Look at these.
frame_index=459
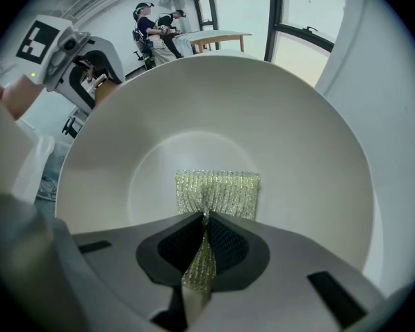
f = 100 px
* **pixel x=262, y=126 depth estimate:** 13.0 cm
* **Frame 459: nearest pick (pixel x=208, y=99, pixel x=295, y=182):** pixel x=295, y=182
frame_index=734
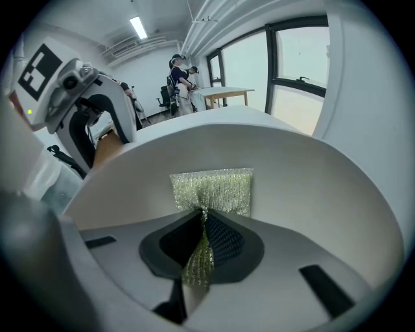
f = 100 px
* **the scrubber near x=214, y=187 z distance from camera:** 11.6 cm
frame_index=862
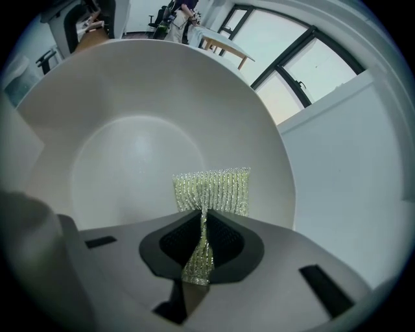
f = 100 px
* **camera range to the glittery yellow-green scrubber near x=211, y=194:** 11.6 cm
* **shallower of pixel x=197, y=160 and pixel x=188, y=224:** pixel x=188, y=224
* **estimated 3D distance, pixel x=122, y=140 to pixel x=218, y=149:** 14.0 cm
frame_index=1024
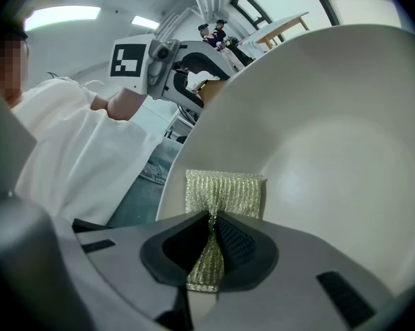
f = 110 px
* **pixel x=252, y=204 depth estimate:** 11.9 cm
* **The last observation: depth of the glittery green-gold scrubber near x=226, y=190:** 12.7 cm
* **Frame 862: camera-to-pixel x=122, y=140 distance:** 10.9 cm
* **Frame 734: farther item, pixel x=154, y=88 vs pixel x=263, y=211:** pixel x=154, y=88
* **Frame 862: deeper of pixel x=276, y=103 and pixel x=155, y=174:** pixel x=276, y=103
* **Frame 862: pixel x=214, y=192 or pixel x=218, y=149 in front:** pixel x=214, y=192
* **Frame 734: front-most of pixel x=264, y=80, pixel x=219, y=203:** pixel x=219, y=203
